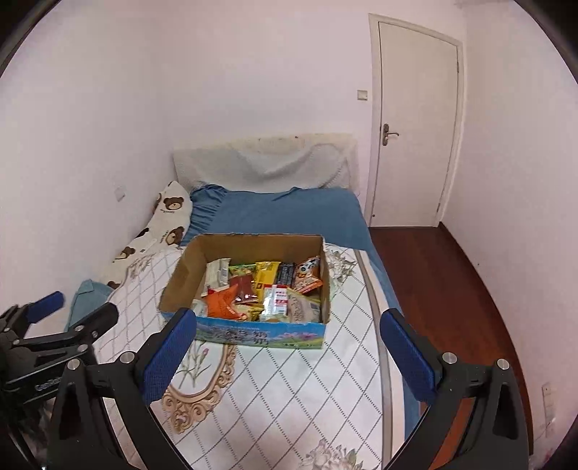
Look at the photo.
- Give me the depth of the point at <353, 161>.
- 157.8 cm
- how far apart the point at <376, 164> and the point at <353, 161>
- 23.8 cm
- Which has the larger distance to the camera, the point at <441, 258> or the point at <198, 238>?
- the point at <441, 258>
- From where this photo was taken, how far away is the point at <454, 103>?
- 119.4 cm
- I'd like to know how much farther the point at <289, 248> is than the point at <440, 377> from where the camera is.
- 50.1 cm
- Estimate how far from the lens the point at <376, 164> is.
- 165.4 cm
